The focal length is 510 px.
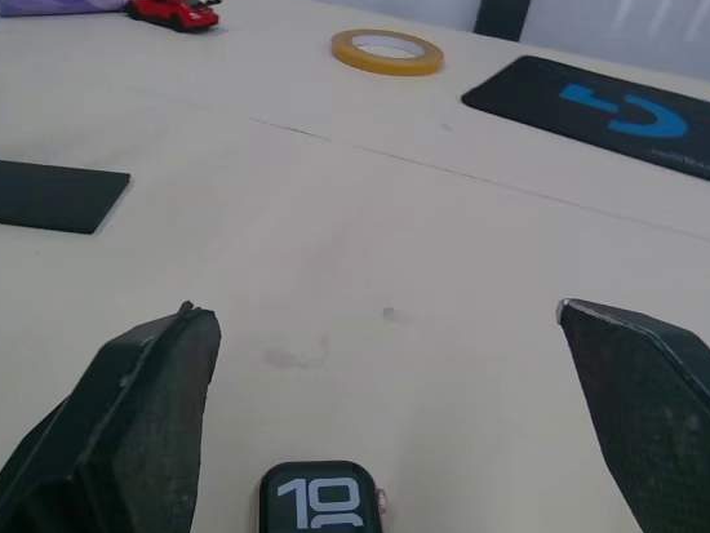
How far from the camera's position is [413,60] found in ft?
1.590

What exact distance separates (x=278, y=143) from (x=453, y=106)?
0.571ft

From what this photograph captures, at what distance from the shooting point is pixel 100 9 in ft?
1.662

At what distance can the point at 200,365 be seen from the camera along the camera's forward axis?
8.8 cm

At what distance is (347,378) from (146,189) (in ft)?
0.507

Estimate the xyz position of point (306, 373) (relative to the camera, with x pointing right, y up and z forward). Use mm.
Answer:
(-17, -39, 182)

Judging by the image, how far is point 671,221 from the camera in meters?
0.316

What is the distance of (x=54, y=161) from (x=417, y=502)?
0.252 m

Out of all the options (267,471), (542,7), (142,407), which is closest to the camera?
(142,407)

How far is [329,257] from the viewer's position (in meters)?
0.237

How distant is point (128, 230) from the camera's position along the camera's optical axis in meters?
0.232

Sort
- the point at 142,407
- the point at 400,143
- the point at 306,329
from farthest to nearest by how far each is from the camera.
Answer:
the point at 400,143 → the point at 306,329 → the point at 142,407

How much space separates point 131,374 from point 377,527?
0.096 metres

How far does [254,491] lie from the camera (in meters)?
0.147

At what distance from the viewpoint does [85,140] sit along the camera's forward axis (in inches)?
11.51

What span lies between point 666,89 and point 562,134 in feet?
0.766

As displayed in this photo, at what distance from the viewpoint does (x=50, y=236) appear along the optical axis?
22.0 centimetres

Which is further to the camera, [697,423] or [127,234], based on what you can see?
[127,234]

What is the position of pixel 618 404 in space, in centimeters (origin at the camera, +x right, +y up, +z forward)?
(4.2, -2.2, 8.3)

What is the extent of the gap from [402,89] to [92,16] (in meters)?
0.329

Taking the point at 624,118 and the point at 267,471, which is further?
the point at 624,118

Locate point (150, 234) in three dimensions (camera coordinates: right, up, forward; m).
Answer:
(-0.095, 0.015, 0.233)
